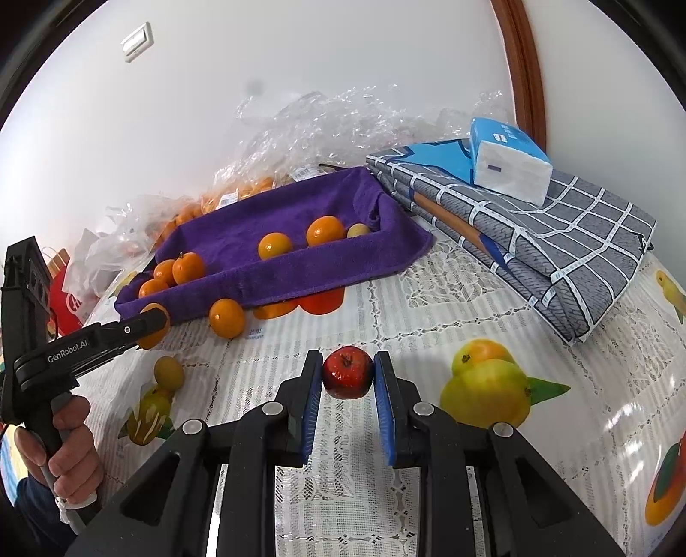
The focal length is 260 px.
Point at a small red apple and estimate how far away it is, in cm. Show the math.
Position in the image: (347, 372)
Edges: (347, 345), (347, 399)
Size in the image = 399 - 345 = 54 px
Actual size: about 2.3 cm
Distance = focal length * actual size / size in the image = 260 * 2.3 / 54 = 11.1 cm
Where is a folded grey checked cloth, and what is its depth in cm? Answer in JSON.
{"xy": [557, 248], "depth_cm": 14.9}
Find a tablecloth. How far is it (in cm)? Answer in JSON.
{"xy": [428, 300], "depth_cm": 18.5}
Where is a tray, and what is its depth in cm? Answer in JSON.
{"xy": [299, 269], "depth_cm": 20.8}
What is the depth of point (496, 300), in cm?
16.8
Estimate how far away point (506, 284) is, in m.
0.175
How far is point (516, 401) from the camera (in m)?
0.112
